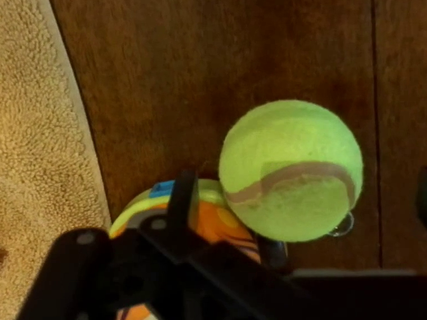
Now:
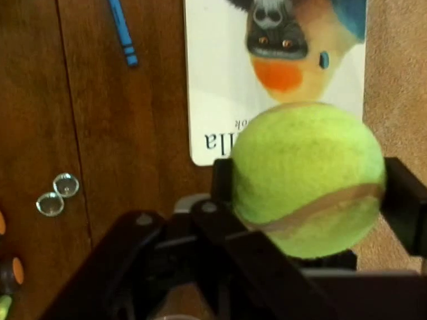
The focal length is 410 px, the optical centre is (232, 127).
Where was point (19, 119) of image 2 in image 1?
hidden
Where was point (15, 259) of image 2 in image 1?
hidden
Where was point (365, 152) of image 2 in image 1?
moved
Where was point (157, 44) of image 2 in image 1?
out of view
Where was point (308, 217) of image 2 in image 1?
moved
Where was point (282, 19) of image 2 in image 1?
out of view
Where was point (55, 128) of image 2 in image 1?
[348, 113]
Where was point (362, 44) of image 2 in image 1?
out of view
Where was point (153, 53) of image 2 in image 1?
out of view
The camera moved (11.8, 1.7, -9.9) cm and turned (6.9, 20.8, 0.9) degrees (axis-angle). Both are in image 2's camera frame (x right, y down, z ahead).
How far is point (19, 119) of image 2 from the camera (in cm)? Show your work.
In image 1: hidden, so can't triangulate
Depth by eye ≈ 30.8 cm
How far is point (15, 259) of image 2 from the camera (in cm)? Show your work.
In image 1: hidden, so can't triangulate
Depth by eye ≈ 30.9 cm
